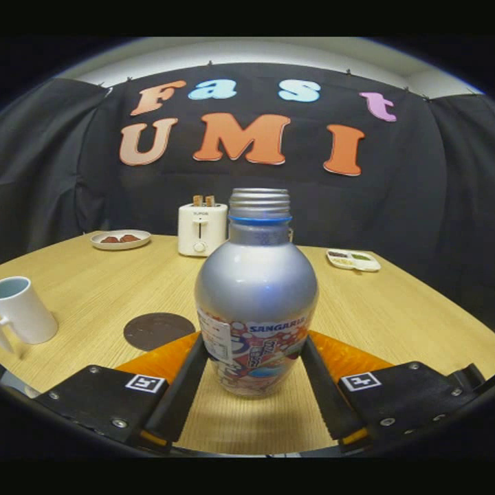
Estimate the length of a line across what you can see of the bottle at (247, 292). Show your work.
Physical span: about 6.3 cm
Edge pixels: (195, 292), (317, 292)
Span in pixels = 317 - 195 = 122 px
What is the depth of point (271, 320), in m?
0.099
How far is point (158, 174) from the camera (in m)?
0.861
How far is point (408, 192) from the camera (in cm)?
75.3
